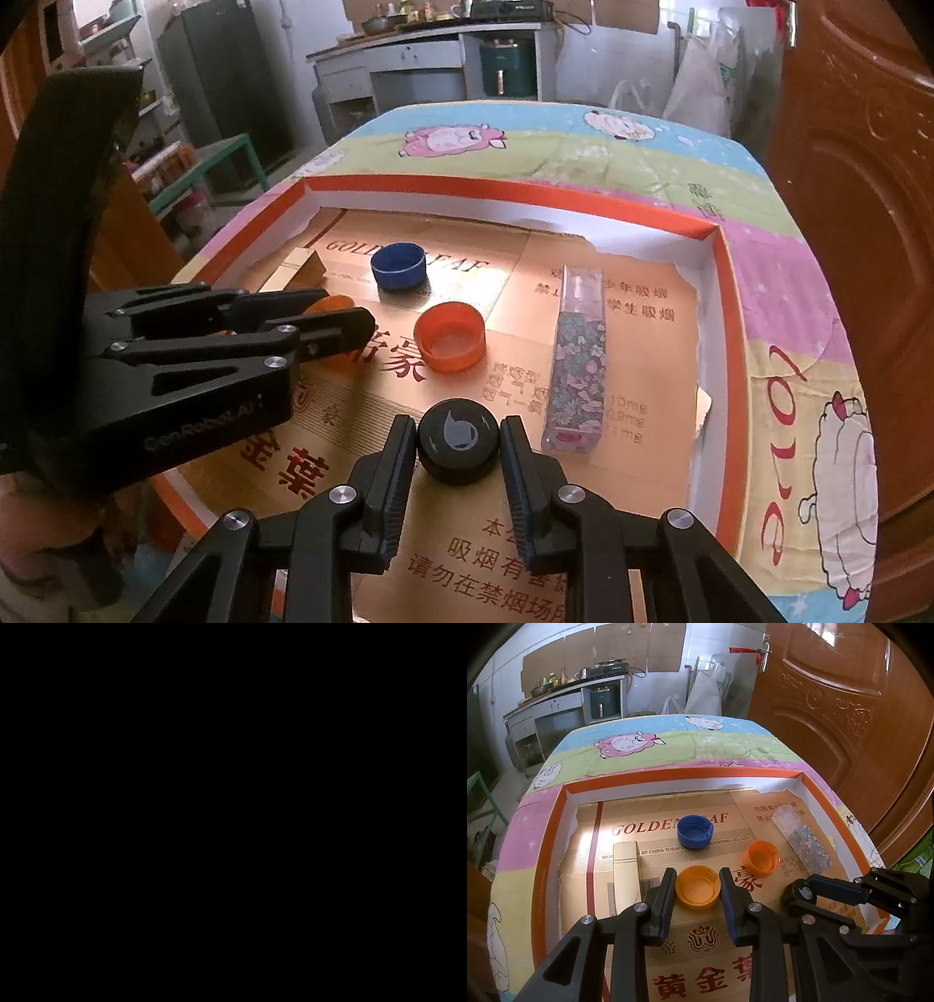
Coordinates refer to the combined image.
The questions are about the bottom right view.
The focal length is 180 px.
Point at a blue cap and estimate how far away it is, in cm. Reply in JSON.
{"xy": [695, 831], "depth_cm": 15.4}
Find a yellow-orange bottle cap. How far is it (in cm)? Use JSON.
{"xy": [697, 888], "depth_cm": 12.2}
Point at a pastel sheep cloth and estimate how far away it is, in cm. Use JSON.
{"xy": [647, 746], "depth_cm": 27.3}
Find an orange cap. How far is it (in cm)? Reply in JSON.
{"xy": [762, 858], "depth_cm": 14.3}
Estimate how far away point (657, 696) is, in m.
1.421
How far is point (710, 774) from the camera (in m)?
0.188
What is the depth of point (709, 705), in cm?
106.7
